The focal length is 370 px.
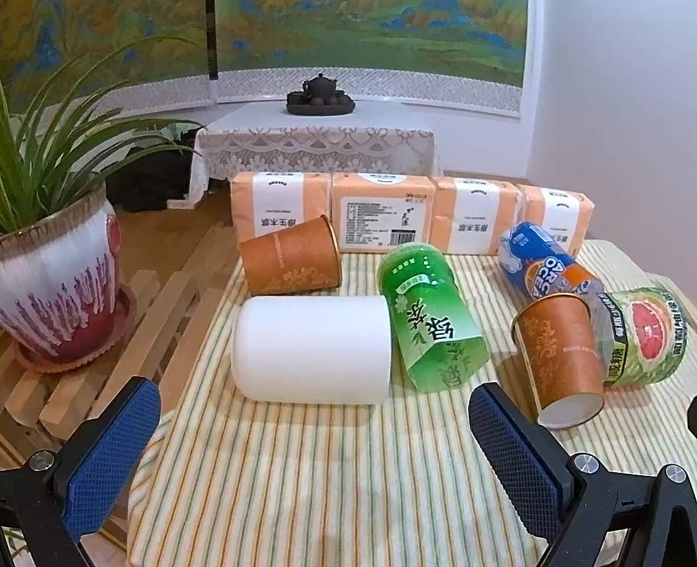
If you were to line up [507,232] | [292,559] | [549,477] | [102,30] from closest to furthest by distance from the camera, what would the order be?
1. [549,477]
2. [292,559]
3. [507,232]
4. [102,30]

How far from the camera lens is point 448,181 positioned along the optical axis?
410 millimetres

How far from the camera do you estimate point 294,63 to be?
1.487 metres

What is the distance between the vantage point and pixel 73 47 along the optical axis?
127.7 cm

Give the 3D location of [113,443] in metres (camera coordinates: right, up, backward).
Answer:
(-0.057, -0.041, -0.074)

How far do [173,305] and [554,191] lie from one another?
0.483 meters

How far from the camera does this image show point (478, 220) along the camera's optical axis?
42.2 cm

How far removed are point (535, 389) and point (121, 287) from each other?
422 millimetres

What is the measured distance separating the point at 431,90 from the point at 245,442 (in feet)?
5.725

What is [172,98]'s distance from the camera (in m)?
1.516

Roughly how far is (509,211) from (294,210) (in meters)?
0.256

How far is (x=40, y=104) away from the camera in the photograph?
0.216 m

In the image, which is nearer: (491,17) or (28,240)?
(28,240)

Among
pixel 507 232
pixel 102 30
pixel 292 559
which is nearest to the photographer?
pixel 292 559

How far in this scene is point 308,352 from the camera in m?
0.220

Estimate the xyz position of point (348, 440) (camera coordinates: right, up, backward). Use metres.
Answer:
(0.002, -0.104, -0.234)

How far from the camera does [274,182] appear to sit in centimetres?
39.1

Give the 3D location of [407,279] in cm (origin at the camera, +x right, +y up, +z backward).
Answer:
(4.6, 0.3, -29.3)

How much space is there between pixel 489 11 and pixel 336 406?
6.095 feet

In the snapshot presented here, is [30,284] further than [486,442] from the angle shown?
Yes

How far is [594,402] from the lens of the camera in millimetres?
211

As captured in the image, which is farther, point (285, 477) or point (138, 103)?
point (138, 103)

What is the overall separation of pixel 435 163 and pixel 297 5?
41.12 inches
